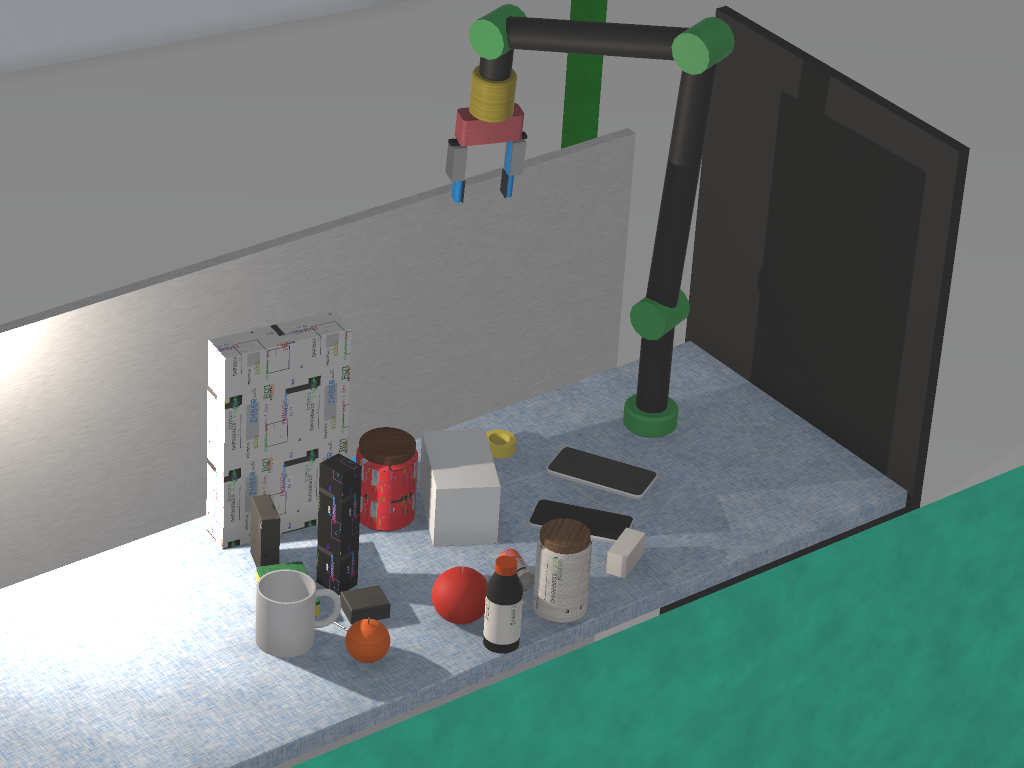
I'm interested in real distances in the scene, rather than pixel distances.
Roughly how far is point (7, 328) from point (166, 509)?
0.473 m

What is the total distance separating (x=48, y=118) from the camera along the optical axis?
7.841m

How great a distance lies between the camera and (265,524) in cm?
481.4

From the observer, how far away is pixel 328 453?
4920 millimetres

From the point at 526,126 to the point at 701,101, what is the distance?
3027mm

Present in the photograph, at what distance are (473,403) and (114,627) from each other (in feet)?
3.146

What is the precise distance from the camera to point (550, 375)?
220.31 inches

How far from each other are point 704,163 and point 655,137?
8.617ft

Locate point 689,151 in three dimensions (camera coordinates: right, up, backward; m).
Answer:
(0.253, 0.332, -4.965)

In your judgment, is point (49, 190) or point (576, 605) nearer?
point (576, 605)

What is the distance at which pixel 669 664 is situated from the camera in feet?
14.417

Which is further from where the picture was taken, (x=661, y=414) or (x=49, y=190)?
(x=49, y=190)

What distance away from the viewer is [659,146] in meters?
7.884

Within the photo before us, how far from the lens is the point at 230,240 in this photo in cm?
741.6

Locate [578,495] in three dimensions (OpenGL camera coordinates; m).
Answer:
(0.097, -0.163, -5.077)

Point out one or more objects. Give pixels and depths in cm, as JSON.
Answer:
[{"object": "phone", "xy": [589, 517], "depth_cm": 501.5}, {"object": "jar", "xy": [387, 478], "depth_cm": 491.6}]

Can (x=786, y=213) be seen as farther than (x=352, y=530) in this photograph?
Yes

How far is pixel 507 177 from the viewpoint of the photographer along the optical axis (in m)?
5.238
